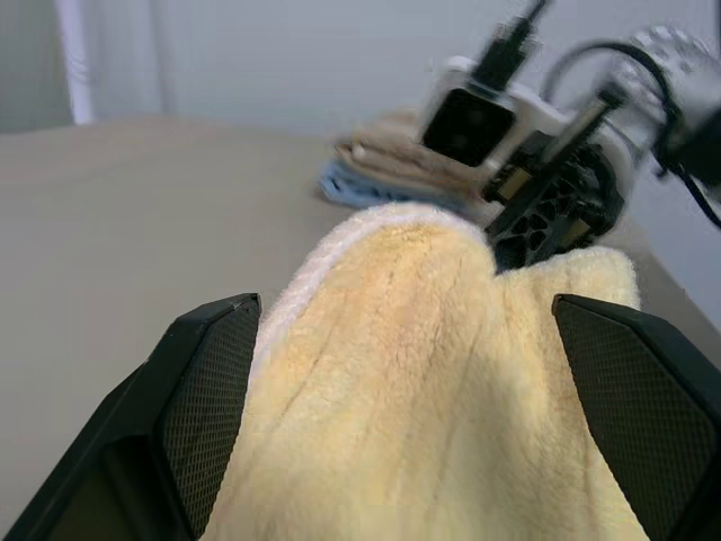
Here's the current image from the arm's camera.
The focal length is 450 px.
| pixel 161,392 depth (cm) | 6.2 |
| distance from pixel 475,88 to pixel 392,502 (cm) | 19.8 |
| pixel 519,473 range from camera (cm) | 10.9 |
